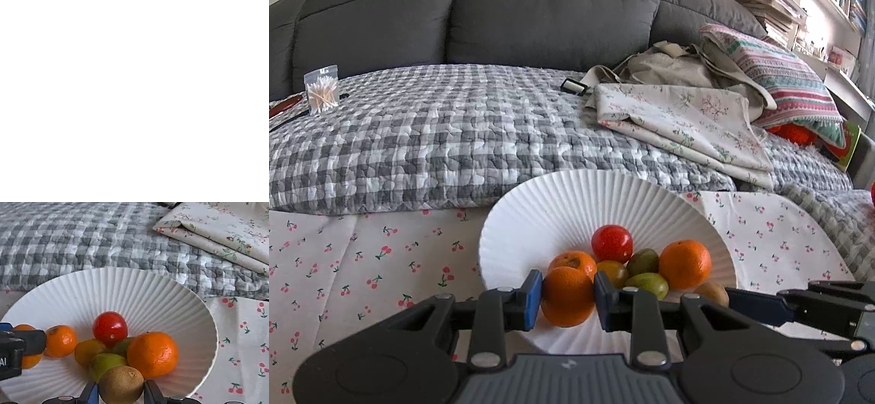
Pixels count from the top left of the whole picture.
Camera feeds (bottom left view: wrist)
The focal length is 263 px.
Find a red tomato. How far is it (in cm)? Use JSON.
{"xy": [109, 327], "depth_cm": 24.9}
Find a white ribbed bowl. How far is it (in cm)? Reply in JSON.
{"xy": [86, 291], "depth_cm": 30.9}
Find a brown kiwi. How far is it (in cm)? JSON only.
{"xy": [122, 385], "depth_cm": 12.9}
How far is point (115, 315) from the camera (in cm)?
25.5
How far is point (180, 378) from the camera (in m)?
0.201
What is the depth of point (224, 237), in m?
0.320
